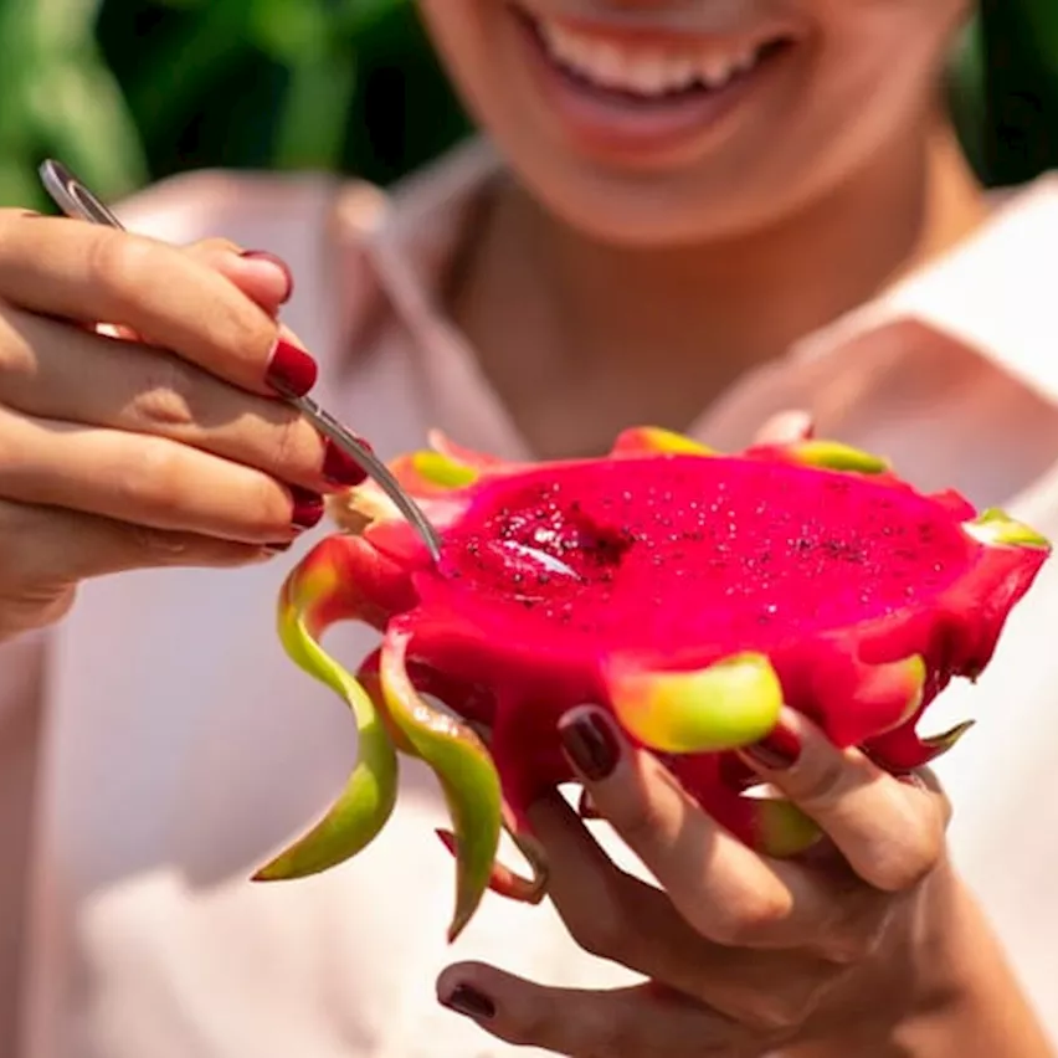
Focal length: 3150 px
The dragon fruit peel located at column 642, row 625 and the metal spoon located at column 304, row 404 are 7.9 centimetres apart.
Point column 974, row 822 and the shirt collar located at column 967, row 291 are 14.3 centimetres apart.
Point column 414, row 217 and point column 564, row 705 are 31.9 centimetres apart.
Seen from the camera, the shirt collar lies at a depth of 81.4 centimetres.
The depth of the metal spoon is 59.8 centimetres.
